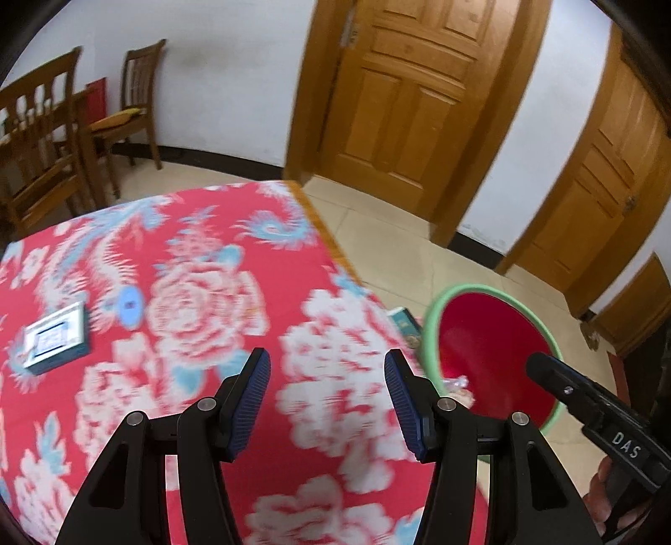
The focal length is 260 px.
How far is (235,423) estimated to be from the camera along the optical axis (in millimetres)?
71

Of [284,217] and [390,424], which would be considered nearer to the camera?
[390,424]

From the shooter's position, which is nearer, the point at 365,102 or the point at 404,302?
the point at 404,302

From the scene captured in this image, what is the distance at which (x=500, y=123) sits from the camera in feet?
2.556

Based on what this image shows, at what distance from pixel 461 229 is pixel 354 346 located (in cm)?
127.6

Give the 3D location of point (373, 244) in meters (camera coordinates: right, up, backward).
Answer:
(0.212, 0.205, -1.219)

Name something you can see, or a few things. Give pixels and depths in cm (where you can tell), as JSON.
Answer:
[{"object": "teal booklet", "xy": [405, 325]}, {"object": "red floral tablecloth", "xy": [189, 294], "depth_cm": 21.8}, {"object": "small blue-and-white box", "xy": [57, 338]}]

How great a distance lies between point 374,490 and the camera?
0.471 ft

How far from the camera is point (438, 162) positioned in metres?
1.220

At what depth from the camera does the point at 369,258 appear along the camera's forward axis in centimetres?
115.0

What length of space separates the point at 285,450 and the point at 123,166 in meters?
2.180

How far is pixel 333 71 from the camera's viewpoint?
3.331 feet

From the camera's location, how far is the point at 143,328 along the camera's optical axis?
184 mm

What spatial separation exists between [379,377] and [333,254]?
0.477 ft

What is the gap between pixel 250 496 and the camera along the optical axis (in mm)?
126

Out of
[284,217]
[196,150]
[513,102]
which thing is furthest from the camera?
[196,150]

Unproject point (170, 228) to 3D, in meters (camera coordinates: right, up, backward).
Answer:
(-0.194, 0.071, -0.268)

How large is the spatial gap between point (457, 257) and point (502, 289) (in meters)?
0.333
